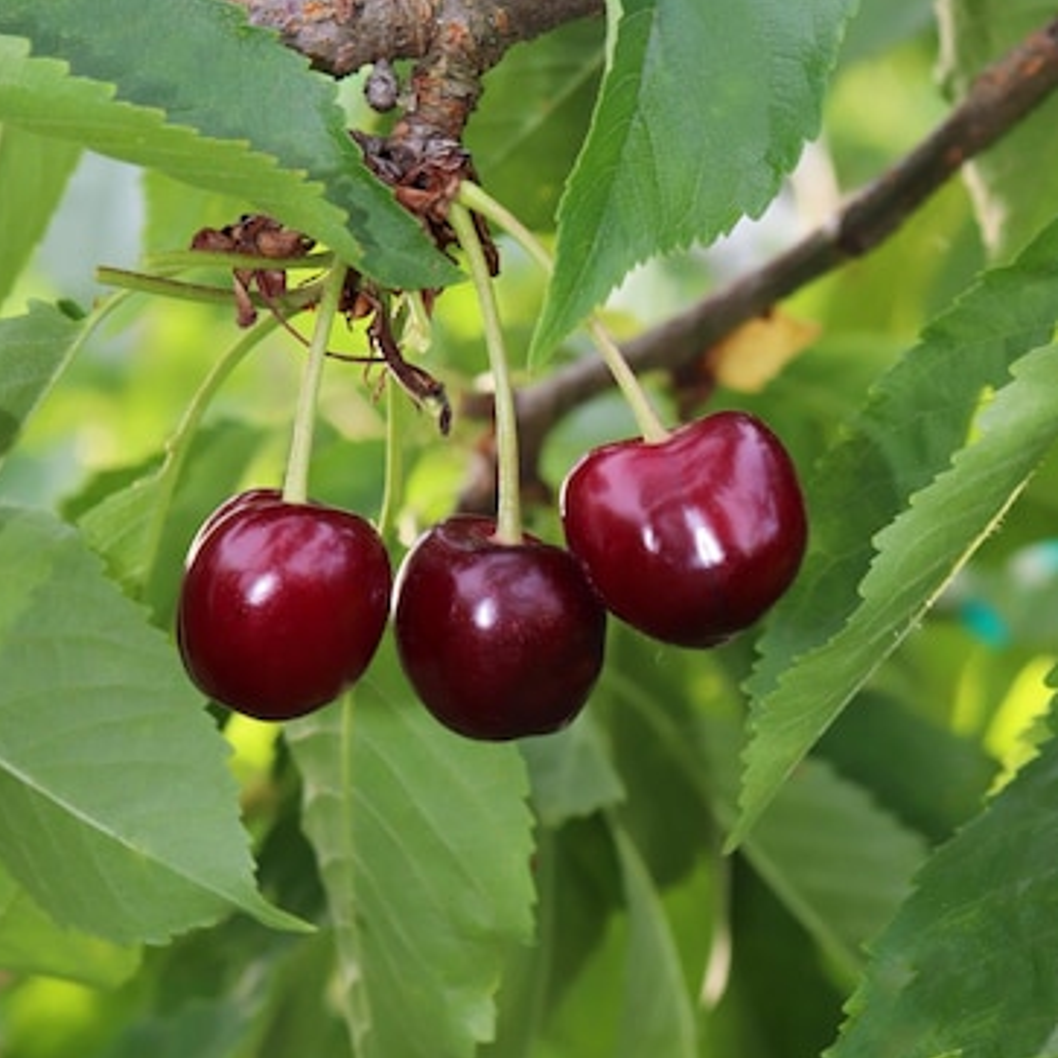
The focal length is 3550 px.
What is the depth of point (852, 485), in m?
0.408
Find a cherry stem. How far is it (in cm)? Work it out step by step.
Location: (499, 380)
Edge pixels: (464, 185), (520, 543)
Apparent span = sqrt((520 - 464)^2 + (543 - 185)^2) = 362 px
Physical span: about 3.9 cm
Distance from the camera = focal length * physical span / apparent span = 3550 * 3.9 / 362 = 38.2 cm
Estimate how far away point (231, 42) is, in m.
0.357
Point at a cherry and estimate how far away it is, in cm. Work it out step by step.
Location: (689, 526)
Edge pixels: (569, 546), (802, 511)
Apparent span = sqrt((802 - 569)^2 + (546 - 511)^2) = 236 px
Physical span: about 2.4 cm
Distance from the camera = focal length * physical span / apparent span = 3550 * 2.4 / 236 = 36.1 cm
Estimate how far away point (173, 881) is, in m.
0.395
